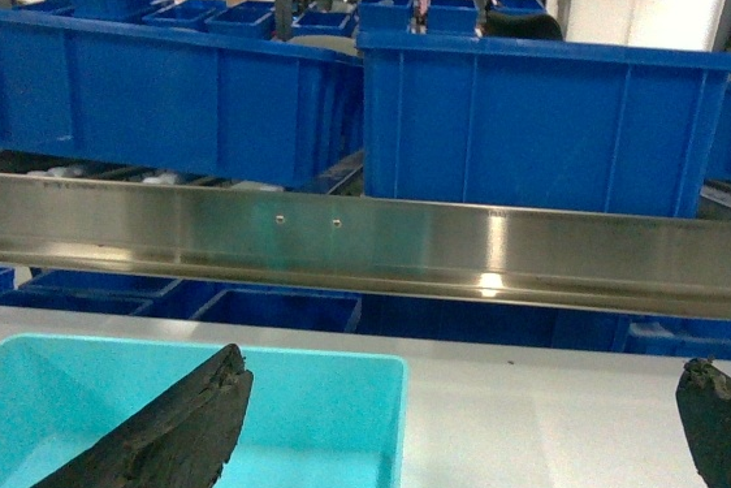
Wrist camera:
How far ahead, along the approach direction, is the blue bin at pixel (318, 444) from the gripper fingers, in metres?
roughly 0.214 metres
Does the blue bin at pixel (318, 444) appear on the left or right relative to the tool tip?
left
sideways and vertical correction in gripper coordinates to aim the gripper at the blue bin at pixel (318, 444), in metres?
left: 0.095 metres and down: 0.292 metres
